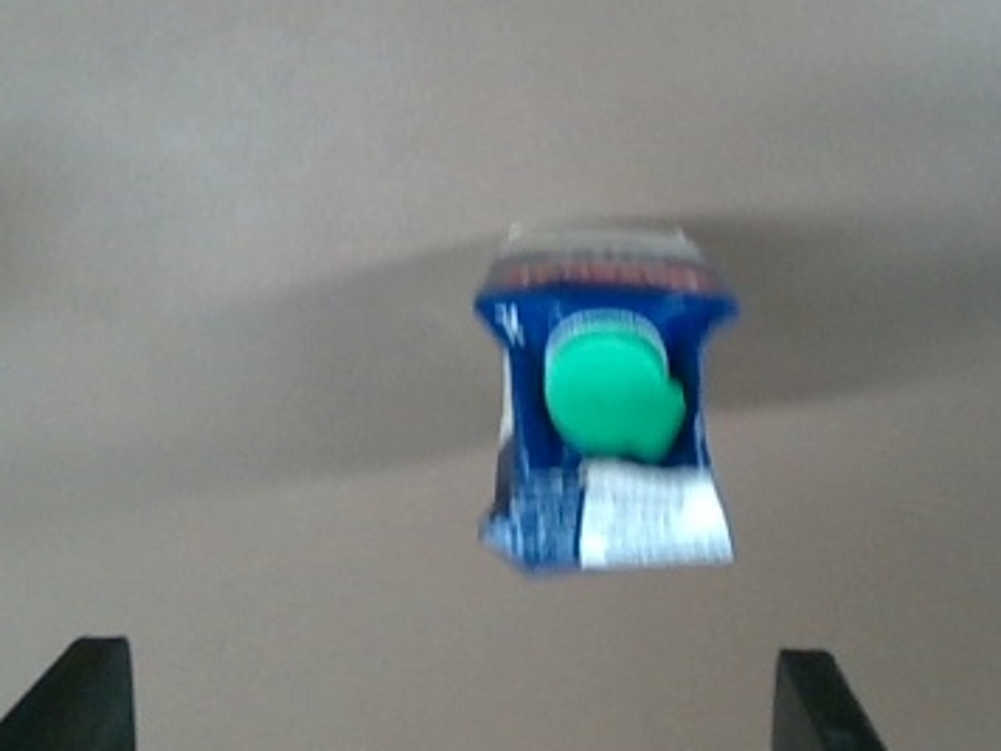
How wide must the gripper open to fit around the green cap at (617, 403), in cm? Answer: 3.3 cm
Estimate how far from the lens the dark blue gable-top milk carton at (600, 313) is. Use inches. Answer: 10.9 in
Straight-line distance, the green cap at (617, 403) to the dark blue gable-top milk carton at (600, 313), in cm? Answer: 2.3 cm
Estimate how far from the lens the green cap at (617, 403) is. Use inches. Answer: 10.8 in
